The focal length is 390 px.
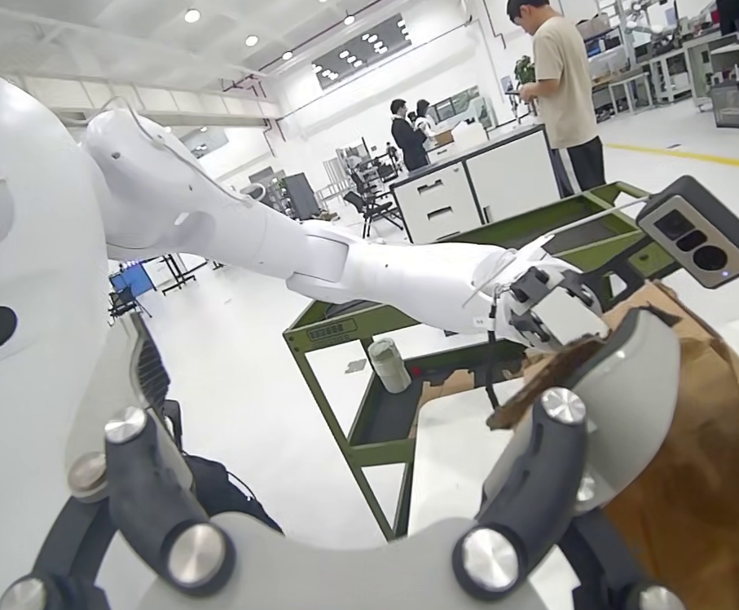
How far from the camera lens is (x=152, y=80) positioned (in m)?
4.988

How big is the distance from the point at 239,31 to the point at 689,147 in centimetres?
560.5

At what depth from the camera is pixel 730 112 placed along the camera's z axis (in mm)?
3422

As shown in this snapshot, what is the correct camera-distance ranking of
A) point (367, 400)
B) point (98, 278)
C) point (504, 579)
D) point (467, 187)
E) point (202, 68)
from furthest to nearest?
point (202, 68) > point (467, 187) > point (367, 400) > point (98, 278) > point (504, 579)

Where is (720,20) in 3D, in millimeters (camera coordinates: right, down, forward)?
(3264, -2626, 3373)

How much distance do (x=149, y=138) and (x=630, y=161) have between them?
4453mm

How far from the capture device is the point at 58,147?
0.737 feet

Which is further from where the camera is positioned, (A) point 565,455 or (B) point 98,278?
(B) point 98,278

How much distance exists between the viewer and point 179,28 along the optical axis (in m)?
4.598

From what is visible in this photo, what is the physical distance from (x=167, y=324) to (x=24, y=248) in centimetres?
470.9

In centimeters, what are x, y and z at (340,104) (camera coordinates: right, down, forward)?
(-49.6, -292.3, 567.0)

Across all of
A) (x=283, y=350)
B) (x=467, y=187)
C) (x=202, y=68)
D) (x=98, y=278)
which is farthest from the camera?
(x=202, y=68)

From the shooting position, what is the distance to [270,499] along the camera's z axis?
59.89 inches

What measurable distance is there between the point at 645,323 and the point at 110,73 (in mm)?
6236

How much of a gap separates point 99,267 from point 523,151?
5.535ft

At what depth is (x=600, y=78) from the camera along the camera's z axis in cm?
499.5

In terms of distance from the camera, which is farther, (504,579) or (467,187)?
(467,187)

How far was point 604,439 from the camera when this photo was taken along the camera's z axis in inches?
3.36

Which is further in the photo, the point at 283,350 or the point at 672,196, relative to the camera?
the point at 283,350

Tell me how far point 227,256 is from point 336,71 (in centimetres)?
624.4

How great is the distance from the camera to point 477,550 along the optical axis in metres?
0.059

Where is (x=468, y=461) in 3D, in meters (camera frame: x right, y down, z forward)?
(0.134, 0.225, 0.561)

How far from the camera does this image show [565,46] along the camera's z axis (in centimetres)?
177.8
